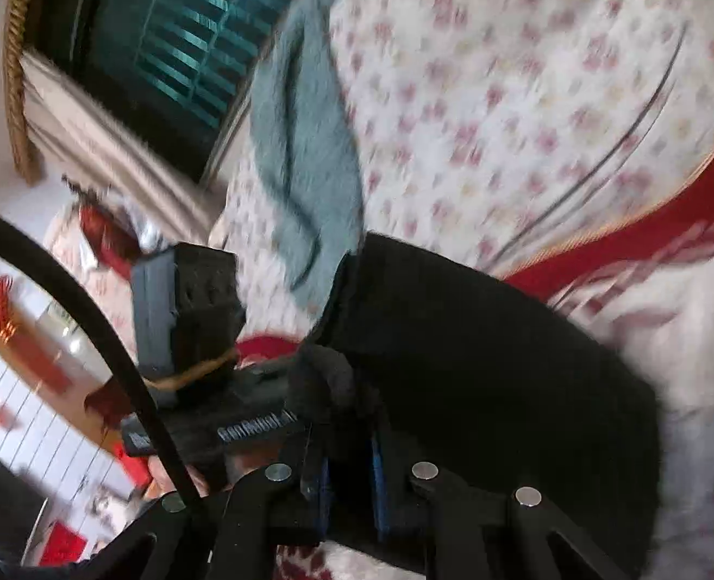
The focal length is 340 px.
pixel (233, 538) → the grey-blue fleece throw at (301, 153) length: 65.8 centimetres
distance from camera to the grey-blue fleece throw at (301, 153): 61.9 centimetres
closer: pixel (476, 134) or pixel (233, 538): pixel (233, 538)
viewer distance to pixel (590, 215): 34.2 centimetres
